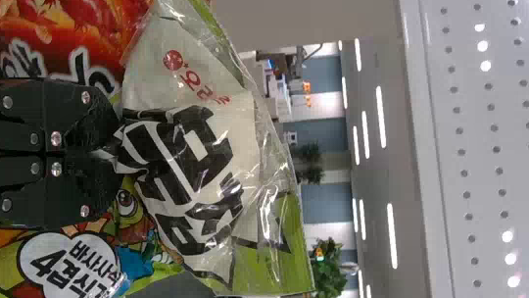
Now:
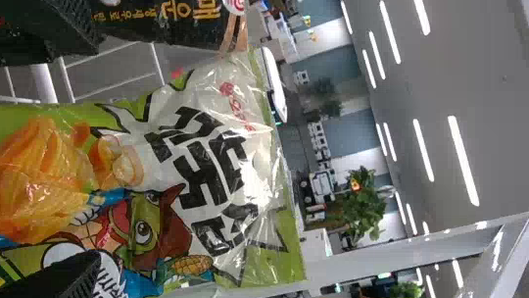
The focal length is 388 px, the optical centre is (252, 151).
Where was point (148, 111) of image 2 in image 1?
moved
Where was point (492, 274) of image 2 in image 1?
out of view
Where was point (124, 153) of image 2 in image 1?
moved
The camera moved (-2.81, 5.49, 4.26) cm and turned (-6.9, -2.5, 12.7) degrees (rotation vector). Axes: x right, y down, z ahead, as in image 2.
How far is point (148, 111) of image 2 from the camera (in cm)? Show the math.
Match in image 1: it moved, so can't triangulate
Depth ≈ 23.6 cm
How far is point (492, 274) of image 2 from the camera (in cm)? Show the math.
Match in image 1: out of view, so can't triangulate
Depth ≈ 18.4 cm
